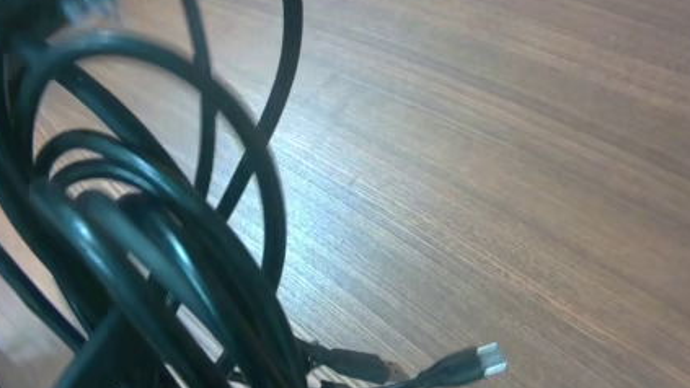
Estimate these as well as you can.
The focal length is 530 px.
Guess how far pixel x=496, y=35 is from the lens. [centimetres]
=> 54.6cm
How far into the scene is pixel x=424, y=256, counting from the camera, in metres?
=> 0.446m
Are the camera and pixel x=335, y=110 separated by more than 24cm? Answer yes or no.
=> yes
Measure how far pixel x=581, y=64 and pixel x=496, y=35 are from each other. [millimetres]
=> 87mm
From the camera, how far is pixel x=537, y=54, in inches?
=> 20.6in
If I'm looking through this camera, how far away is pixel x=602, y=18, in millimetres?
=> 527mm
